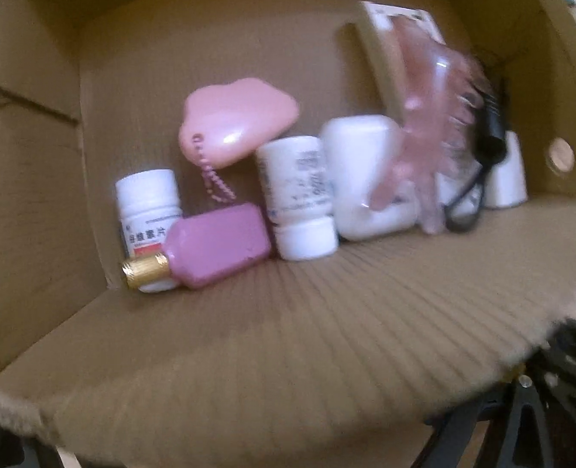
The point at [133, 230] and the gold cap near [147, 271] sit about 2.0 centimetres from each other.
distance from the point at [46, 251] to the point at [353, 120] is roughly 13.6 centimetres
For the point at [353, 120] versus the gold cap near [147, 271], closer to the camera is the gold cap near [147, 271].
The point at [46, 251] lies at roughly 7.1 centimetres from the camera.
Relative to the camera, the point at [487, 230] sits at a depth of 8.5 centimetres.
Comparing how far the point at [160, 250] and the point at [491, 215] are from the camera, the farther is the point at [491, 215].
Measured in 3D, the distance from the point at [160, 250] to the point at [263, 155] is 4.9 centimetres.
